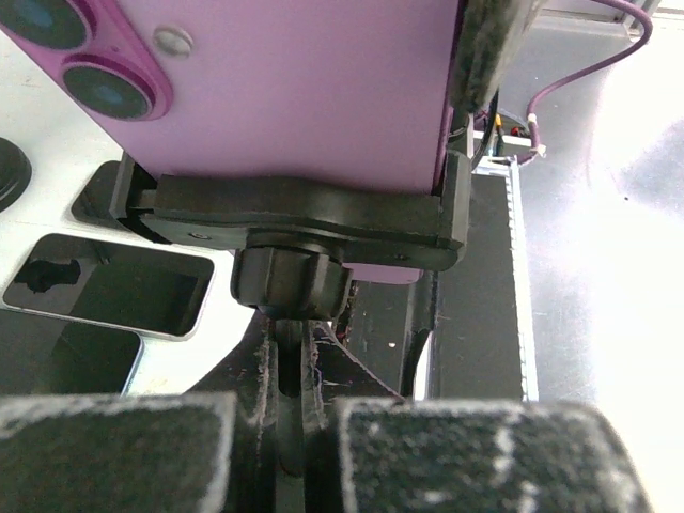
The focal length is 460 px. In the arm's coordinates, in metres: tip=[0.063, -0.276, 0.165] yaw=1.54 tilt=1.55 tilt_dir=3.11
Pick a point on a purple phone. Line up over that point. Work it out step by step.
Purple phone: at (233, 88)
Spot straight below the gripper: (295, 452)
Error right in the picture ≈ -0.010 m
Error up in the picture ≈ -0.011 m (measured in the arm's xy plane; from this camera angle, the point appears above the landing spot)
Picture right, in the arm's axes = (cos(yaw), sin(yaw)) = (cos(1.54), sin(1.54)) = (0.031, 1.000)
Picture up, in the arm's axes = (-sin(yaw), cos(yaw)) = (-1.000, 0.031)
Move = error right · picture right + error up · picture up = -0.010 · (0.031, 1.000) + (-0.011) · (-1.000, 0.031) = (0.011, -0.010) m
Goal = tip + move = (0.063, -0.276) + (0.011, -0.010) = (0.074, -0.286) m
Distance to move = √(0.011² + (-0.010)²) = 0.015 m
Lined up before the move (within 0.02 m)? 0.015 < 0.02, so yes
